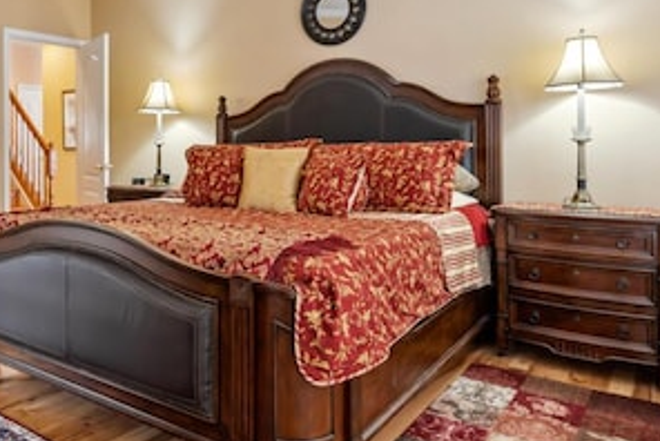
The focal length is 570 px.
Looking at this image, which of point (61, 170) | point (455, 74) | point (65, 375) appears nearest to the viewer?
point (65, 375)

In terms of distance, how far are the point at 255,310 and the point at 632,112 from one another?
245 cm

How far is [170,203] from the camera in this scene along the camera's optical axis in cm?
336

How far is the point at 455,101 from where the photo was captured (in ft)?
11.8

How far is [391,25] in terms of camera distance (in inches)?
146

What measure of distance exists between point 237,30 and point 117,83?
1.47 metres

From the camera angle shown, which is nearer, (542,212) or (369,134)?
(542,212)

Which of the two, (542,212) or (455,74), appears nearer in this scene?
(542,212)

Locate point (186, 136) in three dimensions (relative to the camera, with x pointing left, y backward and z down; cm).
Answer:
(123, -465, -71)

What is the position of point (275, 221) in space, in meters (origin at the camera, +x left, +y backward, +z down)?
(0.28, -2.71, -0.01)

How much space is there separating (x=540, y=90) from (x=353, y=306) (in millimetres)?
2173

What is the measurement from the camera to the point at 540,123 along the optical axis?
3422 mm

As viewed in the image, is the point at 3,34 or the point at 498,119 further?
the point at 3,34

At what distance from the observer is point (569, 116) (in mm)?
3355

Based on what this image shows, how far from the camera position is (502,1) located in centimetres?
341

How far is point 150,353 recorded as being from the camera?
1.97 m

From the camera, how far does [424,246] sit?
2453 mm

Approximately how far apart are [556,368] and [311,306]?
1.94 meters

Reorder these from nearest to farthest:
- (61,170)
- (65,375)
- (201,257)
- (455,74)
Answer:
1. (201,257)
2. (65,375)
3. (455,74)
4. (61,170)

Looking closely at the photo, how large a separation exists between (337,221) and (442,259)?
0.48 m

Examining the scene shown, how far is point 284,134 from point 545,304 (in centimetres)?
191

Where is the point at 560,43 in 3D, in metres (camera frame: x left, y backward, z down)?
(-1.22, -3.32, -0.99)

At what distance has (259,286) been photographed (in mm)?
1727
